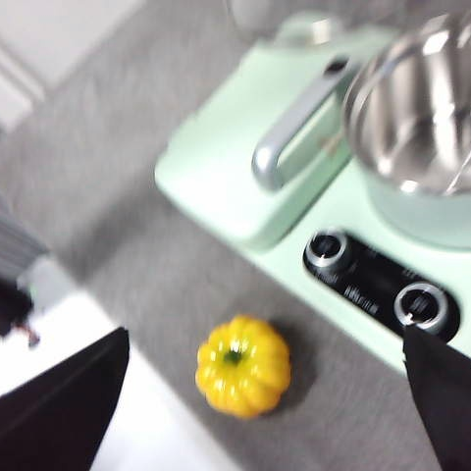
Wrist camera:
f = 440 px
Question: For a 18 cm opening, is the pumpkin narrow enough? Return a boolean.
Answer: True

